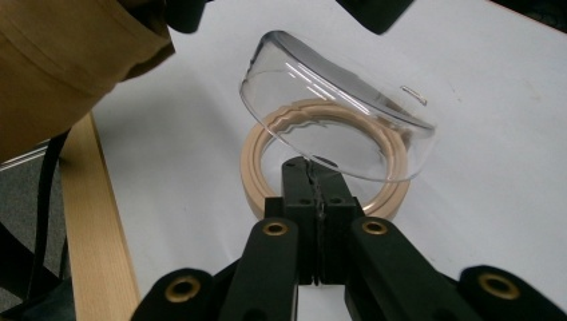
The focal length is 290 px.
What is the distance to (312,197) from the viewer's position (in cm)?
8.3

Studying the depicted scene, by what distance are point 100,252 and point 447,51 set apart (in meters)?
0.39

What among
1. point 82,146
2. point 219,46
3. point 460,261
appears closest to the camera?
point 460,261

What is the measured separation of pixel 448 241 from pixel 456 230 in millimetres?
11

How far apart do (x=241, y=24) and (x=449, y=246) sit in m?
0.34

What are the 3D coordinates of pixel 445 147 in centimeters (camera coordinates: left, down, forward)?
(-14.0, -1.1, 24.8)

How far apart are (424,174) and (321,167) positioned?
6.41 inches

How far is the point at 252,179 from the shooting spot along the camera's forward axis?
0.382ft

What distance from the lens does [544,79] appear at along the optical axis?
29.4 cm

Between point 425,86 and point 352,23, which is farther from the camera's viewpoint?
point 352,23

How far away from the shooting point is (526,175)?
9.02 inches

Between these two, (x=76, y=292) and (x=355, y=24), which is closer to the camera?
(x=76, y=292)

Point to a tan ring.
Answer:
(325, 158)

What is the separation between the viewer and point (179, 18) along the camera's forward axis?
18.4 centimetres

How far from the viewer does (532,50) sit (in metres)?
0.32

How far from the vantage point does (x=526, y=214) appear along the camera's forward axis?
21.0cm

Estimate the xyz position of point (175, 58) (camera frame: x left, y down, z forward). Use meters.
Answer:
(0.126, -0.120, 0.340)

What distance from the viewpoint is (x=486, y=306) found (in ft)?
0.16
